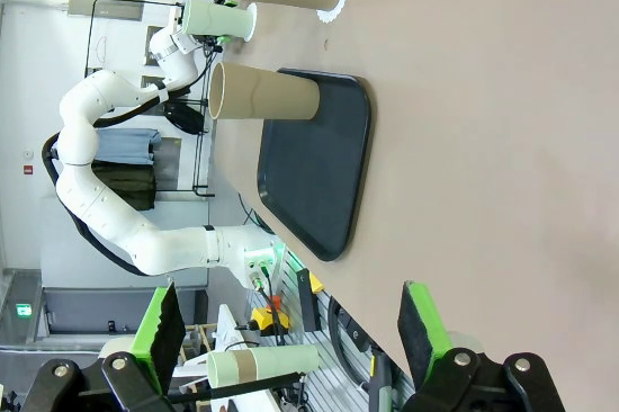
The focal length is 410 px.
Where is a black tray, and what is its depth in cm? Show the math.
Position in the image: (311, 163)
Endpoints: (300, 240), (324, 74)
Apparent span = sqrt((324 - 300)^2 + (240 - 74)^2) = 168 px
True span ≈ 26.4 cm
Depth = focal length * true span / apparent span = 410 * 26.4 / 168 = 64.4 cm
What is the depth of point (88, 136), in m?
0.937
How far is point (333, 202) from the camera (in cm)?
58.2
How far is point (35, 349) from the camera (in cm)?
323.1
